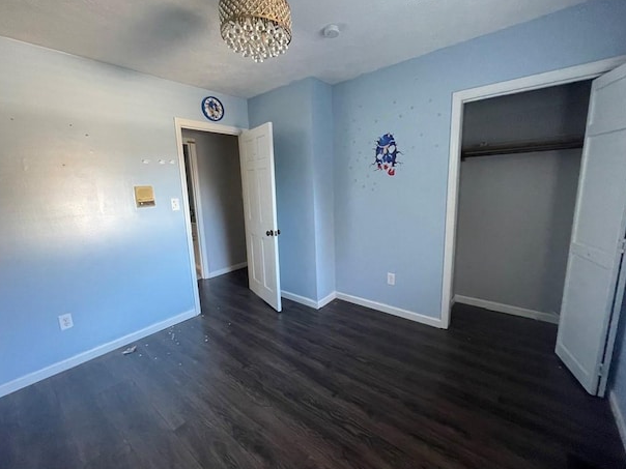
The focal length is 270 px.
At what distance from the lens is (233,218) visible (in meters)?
4.53

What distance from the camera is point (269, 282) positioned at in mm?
3058

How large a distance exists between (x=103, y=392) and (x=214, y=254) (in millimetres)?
2485

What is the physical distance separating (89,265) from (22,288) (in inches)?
15.3

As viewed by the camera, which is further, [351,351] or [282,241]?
[282,241]

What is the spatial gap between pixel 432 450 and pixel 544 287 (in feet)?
6.59

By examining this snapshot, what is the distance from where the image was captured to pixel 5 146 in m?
1.80

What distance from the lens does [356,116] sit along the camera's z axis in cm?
272

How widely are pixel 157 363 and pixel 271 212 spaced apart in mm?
1612

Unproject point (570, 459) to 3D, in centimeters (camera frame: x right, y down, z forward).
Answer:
(124, 108, 133)

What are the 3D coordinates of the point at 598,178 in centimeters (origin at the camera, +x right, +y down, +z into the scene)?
(175, -35, 166)

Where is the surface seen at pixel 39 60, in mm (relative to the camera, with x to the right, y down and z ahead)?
(-1893, -1211, 1879)

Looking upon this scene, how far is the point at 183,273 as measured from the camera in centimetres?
283

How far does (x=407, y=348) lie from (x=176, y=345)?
1980mm

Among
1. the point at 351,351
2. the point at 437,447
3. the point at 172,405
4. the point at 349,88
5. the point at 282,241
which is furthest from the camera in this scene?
the point at 282,241

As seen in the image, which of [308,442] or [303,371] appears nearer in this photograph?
[308,442]

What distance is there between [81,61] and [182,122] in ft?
2.65

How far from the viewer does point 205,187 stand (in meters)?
4.11

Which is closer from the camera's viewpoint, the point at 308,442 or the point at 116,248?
the point at 308,442

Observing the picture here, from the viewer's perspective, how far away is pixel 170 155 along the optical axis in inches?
102

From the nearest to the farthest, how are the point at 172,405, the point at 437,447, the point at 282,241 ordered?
1. the point at 437,447
2. the point at 172,405
3. the point at 282,241

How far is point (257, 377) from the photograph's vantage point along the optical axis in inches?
78.6

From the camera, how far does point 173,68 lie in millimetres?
2299
